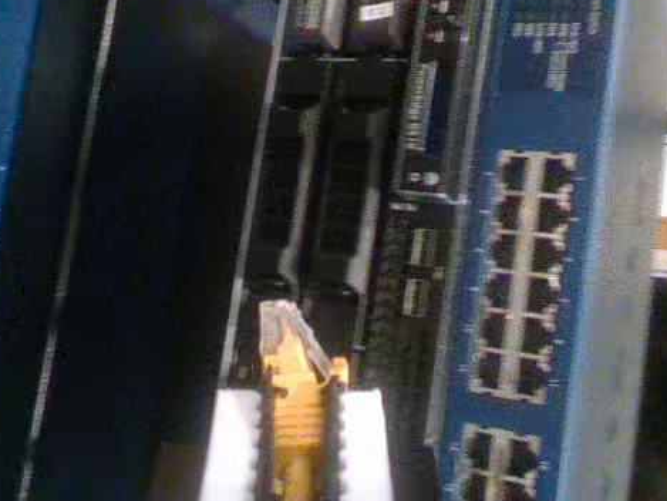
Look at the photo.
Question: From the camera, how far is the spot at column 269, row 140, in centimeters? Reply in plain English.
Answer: The spot at column 269, row 140 sits 34.3 centimeters from the camera.

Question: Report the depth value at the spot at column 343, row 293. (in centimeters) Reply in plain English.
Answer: The depth of the spot at column 343, row 293 is 32.5 centimeters.

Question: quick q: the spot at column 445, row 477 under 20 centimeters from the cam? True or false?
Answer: False.

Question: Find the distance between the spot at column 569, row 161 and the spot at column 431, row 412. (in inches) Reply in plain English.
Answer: A string stretched from the spot at column 569, row 161 to the spot at column 431, row 412 would measure 4.0 inches.

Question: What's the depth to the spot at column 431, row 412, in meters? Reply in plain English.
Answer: The estimated depth of the spot at column 431, row 412 from the camera is 0.312 meters.

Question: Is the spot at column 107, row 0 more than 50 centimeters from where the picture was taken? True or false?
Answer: False.

